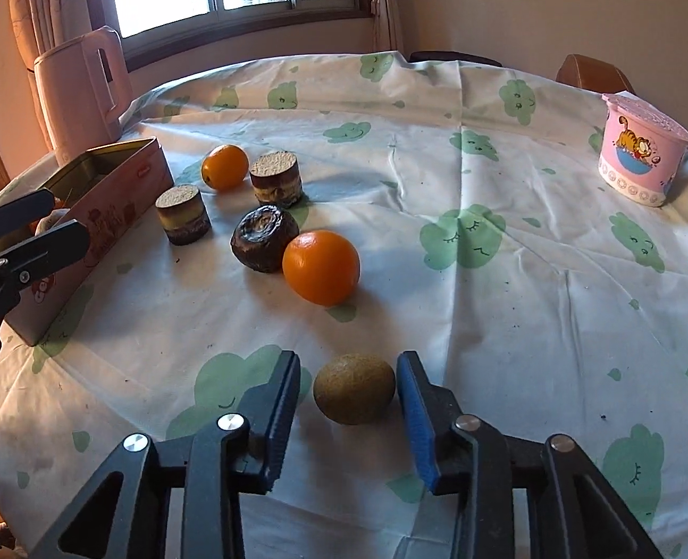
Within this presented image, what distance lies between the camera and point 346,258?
142 mm

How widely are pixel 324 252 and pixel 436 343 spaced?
0.062 metres

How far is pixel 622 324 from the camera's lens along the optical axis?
0.423 feet

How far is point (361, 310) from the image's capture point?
0.496 ft

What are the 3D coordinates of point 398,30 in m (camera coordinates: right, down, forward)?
(0.380, -1.740, 1.777)

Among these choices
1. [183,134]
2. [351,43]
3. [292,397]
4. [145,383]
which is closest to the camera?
[292,397]

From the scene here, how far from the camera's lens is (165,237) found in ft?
0.676

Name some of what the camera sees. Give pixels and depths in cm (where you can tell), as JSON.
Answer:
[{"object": "dark wrinkled fruit", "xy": [265, 239], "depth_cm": 16.2}, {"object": "pink kettle", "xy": [81, 89]}, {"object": "pink cartoon tub", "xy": [642, 153]}, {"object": "tablecloth", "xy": [501, 281], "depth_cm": 15.6}]

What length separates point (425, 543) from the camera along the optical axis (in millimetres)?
79

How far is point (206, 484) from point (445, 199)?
0.672ft

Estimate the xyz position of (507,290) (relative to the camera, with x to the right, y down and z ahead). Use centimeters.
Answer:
(8.3, 0.6, 15.2)

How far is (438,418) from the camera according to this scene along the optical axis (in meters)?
0.079

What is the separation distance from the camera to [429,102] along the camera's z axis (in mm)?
315

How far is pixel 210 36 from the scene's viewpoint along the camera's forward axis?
3.433ft

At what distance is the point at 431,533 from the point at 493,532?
0.180 feet

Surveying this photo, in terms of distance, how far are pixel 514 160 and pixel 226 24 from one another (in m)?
1.527

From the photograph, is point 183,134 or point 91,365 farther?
point 183,134

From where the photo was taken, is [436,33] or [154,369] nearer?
[154,369]
